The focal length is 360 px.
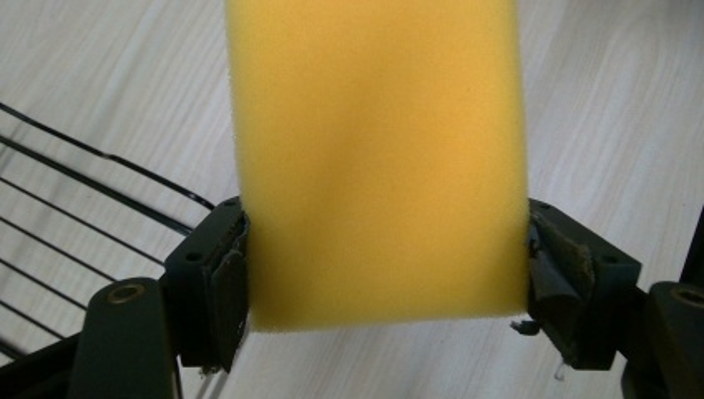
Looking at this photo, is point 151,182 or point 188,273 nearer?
point 188,273

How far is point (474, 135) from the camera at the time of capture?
8.4 cm

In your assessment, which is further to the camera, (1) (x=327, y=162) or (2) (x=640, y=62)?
(2) (x=640, y=62)

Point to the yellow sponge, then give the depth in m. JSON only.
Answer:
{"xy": [377, 157], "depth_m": 0.084}

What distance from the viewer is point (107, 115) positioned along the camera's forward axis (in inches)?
9.27

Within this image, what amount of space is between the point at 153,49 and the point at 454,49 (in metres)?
0.23

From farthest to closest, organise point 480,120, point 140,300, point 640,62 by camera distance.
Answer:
point 640,62 > point 480,120 > point 140,300

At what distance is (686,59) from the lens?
0.21m

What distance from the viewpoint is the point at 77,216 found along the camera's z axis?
221 mm

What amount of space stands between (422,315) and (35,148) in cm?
27.5

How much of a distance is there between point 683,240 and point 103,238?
332mm

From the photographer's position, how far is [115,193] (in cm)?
22.3

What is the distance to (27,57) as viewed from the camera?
0.25 m

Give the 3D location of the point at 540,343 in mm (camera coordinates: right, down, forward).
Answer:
(100, 76, 188)

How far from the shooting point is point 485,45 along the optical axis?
0.274 ft

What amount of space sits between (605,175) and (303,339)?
19.4 centimetres

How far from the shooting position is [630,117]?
0.21 meters

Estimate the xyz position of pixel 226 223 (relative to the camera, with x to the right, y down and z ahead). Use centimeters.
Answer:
(-2.8, 0.6, 8.2)
